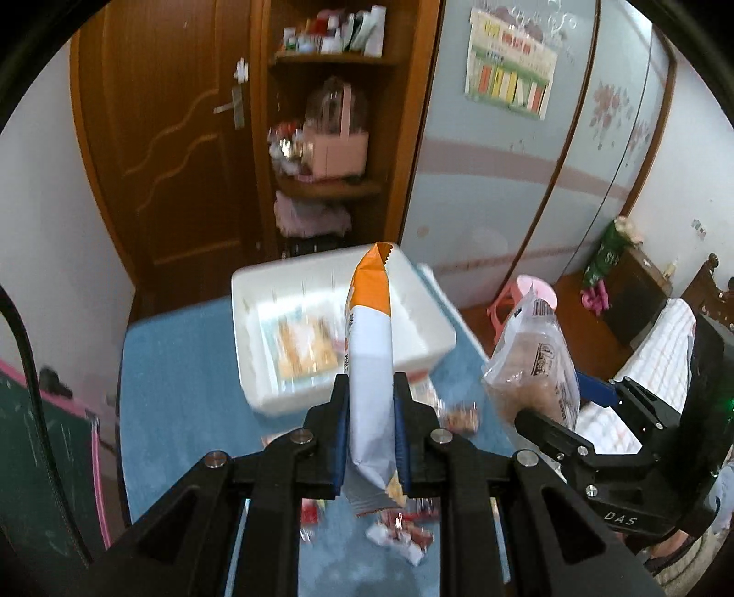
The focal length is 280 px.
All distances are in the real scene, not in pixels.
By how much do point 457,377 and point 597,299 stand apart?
76.91 inches

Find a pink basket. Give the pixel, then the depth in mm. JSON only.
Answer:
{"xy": [340, 147], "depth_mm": 758}

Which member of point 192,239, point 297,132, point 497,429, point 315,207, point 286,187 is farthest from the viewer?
point 192,239

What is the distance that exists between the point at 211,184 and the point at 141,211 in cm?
39.6

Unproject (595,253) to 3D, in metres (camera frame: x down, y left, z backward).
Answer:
(-0.484, -1.931, -1.736)

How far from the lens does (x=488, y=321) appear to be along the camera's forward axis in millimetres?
1461

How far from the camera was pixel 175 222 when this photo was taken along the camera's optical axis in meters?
1.129

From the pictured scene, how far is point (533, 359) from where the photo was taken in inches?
5.35

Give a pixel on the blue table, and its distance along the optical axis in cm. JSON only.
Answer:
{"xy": [175, 377], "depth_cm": 39.8}

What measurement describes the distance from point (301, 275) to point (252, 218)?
1.019 m

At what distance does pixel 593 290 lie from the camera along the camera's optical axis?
1663 millimetres

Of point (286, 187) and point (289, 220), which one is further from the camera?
point (289, 220)

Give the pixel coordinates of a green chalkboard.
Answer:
[41, 459]

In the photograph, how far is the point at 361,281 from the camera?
0.423 ft

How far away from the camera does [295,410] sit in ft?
1.286

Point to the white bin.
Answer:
(340, 322)

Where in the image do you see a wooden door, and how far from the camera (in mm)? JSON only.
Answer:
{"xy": [170, 152], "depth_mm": 871}

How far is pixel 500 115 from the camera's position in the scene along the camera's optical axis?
65.6cm

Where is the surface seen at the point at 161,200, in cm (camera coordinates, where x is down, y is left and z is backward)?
(-52.8, 97.2, -101.2)

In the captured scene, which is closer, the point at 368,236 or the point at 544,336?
the point at 544,336

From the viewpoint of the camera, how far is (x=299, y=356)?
16.72 inches

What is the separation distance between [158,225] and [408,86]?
50.42 inches
